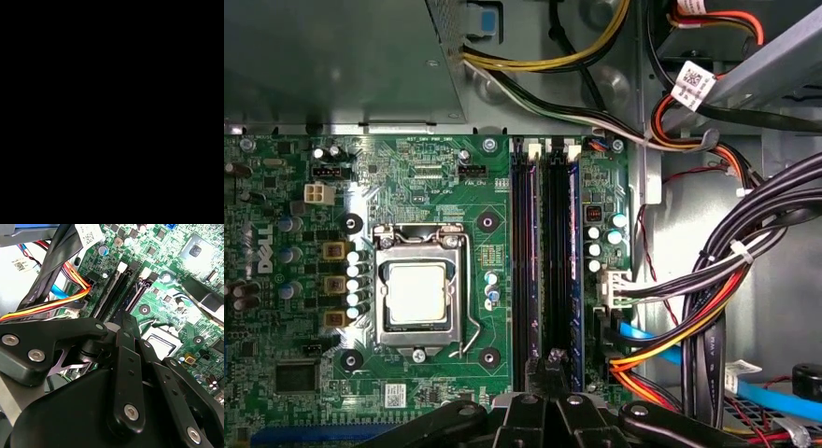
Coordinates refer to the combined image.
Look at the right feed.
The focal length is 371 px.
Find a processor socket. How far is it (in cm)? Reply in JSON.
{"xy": [416, 294], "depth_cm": 19.9}
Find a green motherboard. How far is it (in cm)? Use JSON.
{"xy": [476, 187], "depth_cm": 20.8}
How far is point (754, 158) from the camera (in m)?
0.23
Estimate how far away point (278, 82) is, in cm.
15.7
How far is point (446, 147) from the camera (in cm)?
20.8
